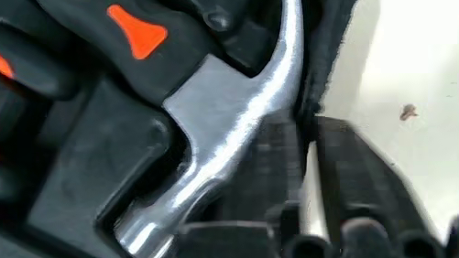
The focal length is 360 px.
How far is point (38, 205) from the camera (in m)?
0.120
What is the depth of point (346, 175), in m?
0.078
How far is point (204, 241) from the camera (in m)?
0.060
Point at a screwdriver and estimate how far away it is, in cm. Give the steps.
Pixel: (16, 57)
Opposite edges: (18, 82), (37, 46)
Apparent span = √((37 − 18)² + (82 − 46)²) = 41 px
Real span ≈ 1.4 cm
Distance = focal length × real span ÷ apparent span = 360 × 1.4 ÷ 41 = 12.3 cm
